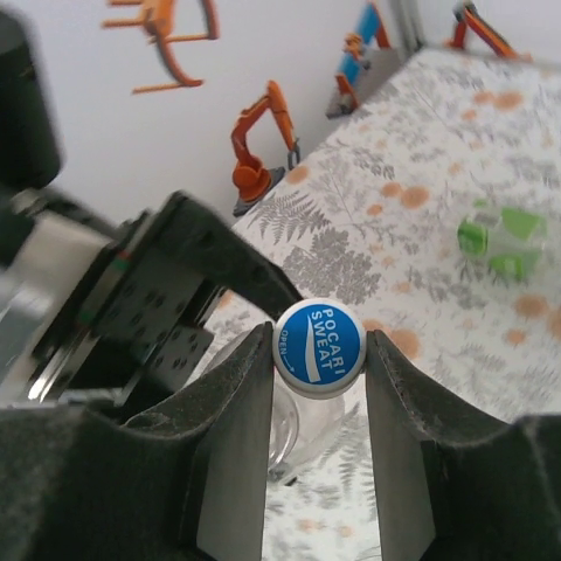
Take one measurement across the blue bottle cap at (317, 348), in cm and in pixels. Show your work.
Actual size: about 2.6 cm
Opposite edges: (274, 348), (365, 348)
Size in the image = 365 - 274 = 91 px
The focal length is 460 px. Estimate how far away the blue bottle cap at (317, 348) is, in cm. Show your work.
Distance = focal length * actual size / size in the image = 460 * 2.6 / 91 = 13.1 cm
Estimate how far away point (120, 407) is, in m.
0.202
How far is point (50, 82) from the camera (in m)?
0.557
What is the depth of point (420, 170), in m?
0.645
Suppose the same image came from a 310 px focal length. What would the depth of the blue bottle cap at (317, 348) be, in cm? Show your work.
Distance = focal length * actual size / size in the image = 310 * 2.6 / 91 = 8.9 cm
